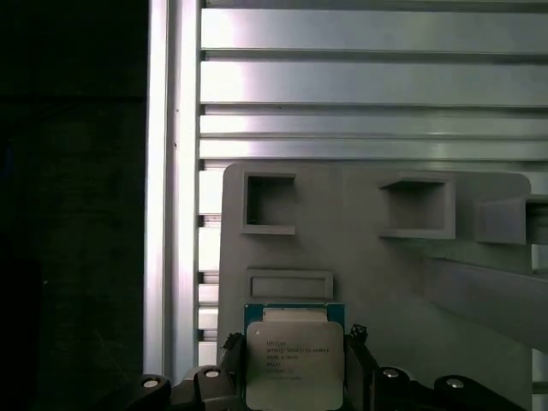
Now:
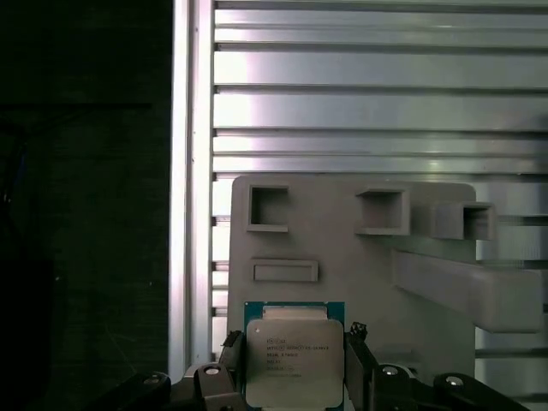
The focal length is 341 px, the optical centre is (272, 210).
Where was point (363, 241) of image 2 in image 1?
[388, 247]
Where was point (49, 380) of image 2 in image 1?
[36, 390]
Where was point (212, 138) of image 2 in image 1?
[199, 116]
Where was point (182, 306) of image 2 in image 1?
[161, 327]
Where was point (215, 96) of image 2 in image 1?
[202, 64]
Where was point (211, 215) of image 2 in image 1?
[198, 213]
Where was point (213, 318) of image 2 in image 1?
[199, 342]
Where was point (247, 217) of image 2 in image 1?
[242, 216]
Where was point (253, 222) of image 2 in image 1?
[249, 222]
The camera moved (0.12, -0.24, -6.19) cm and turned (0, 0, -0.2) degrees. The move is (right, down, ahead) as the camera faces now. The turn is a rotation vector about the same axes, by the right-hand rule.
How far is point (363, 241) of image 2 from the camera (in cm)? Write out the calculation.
In image 1: (388, 247)
Lens distortion: small
Without the rotation = (388, 247) rotated by (0, 0, 0.2) degrees = (388, 247)
Shift in x = 388 - 363 = 25 px
Pixels from centre = 388 - 272 = 116 px
Depth = (focal length * move right - pixels from centre * move ahead) / shift = (341 * 0.12 - 116 * (-6.19)) / 25 = (40.92 - (-718.04)) / 25 = 758.96 / 25 = 30.4 cm
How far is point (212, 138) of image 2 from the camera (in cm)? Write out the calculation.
In image 1: (199, 116)
Lens distortion: small
Without the rotation = (199, 116) rotated by (0, 0, 0.2) degrees = (199, 116)
Shift in y = 116 - 138 = -22 px
Pixels from centre = 116 - 210 = -94 px
Depth = (focal length * move down - pixels from centre * move ahead) / shift = (341 * (-0.24) - (-94) * (-6.19)) / (-22) = (-81.84 - 581.86) / (-22) = -663.7 / (-22) = 30.2 cm
